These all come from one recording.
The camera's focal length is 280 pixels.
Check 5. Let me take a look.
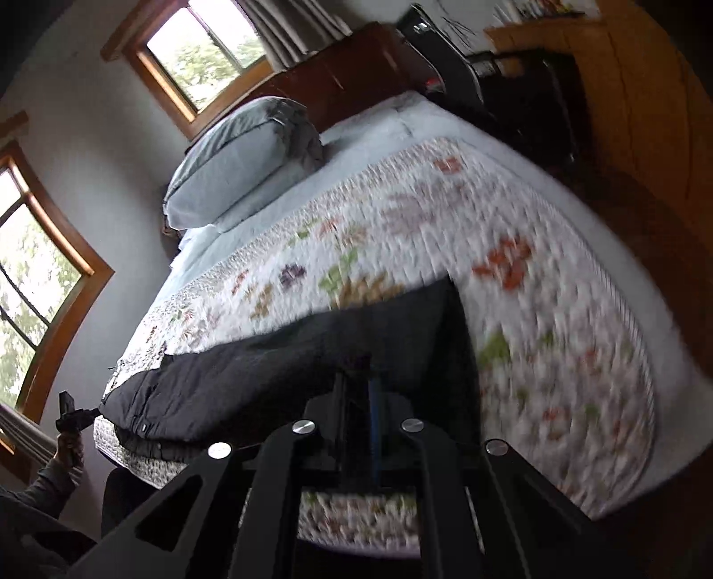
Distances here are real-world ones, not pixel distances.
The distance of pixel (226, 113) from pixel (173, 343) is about 1834 millimetres.
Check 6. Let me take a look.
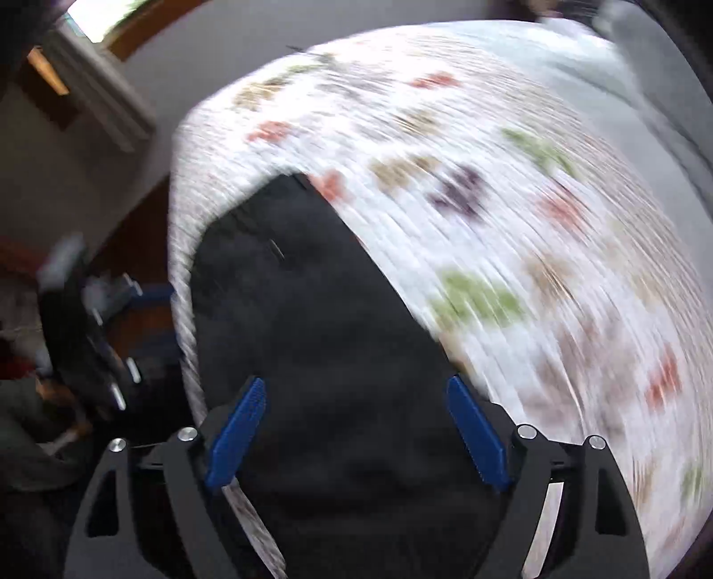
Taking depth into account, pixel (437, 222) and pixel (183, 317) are 341 millimetres apart.
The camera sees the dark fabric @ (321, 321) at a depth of 222 millimetres.
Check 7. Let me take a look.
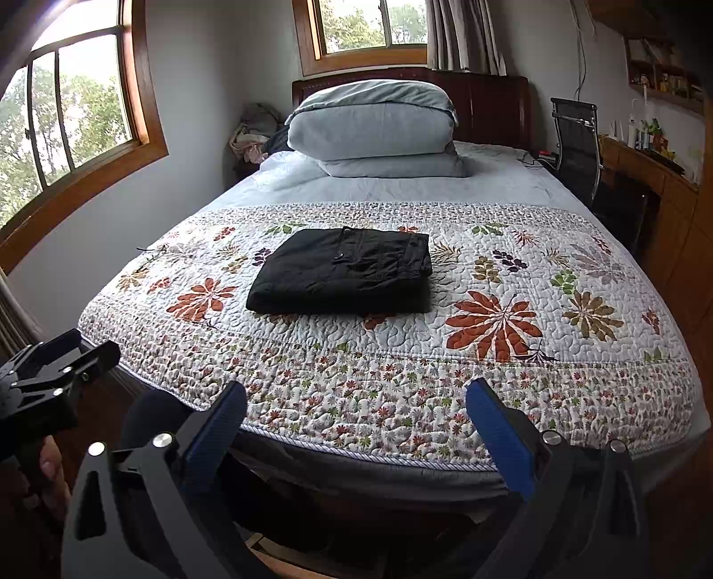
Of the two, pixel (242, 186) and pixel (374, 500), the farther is pixel (242, 186).
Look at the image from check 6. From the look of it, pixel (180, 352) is 310 millimetres from the camera.
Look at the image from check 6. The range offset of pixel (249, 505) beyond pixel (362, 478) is 53 millimetres.
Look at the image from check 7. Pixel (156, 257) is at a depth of 759 millimetres.
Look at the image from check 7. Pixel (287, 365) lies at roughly 411 millimetres from the camera.
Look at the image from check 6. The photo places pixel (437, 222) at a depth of 280 millimetres.
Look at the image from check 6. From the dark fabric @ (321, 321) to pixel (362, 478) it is 132 millimetres.
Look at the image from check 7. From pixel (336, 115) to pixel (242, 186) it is 625 millimetres.
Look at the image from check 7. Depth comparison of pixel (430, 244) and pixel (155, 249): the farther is pixel (155, 249).
